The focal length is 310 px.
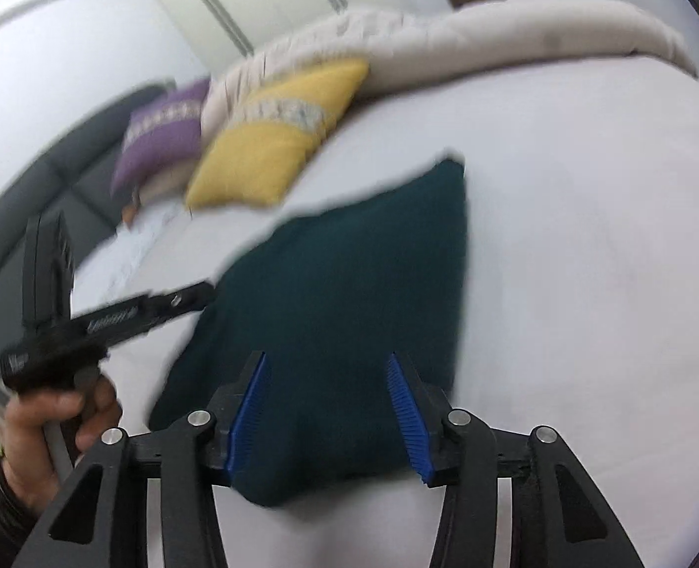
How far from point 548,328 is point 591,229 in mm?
88

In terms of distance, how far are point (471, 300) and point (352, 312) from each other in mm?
74

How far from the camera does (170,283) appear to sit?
413 mm

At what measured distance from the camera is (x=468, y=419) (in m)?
0.08

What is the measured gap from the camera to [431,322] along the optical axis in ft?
0.56

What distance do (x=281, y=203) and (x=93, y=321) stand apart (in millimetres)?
310

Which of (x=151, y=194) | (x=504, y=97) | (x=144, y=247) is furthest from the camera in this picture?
(x=151, y=194)

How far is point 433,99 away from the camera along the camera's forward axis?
1.486 ft

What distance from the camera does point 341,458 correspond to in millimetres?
134

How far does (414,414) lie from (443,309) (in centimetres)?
9.9

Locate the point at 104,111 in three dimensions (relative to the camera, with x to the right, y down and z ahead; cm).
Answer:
(-127.0, -90.5, 101.3)

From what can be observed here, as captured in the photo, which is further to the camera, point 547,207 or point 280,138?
point 280,138

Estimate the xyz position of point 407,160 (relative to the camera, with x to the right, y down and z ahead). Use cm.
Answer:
(7.0, -14.6, 33.7)

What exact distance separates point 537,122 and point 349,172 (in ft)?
0.83

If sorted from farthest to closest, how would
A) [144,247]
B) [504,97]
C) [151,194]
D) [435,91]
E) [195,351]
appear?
[151,194], [144,247], [435,91], [504,97], [195,351]

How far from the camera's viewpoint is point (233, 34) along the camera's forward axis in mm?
1645

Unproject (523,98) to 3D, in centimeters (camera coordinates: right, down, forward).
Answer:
(25.4, -26.2, 32.6)

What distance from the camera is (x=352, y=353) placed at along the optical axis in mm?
172

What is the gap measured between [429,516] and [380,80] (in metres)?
0.73

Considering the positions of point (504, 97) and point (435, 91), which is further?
point (435, 91)

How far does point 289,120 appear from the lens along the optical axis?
50.1 centimetres

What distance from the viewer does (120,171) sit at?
0.79m

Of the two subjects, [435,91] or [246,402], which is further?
[435,91]
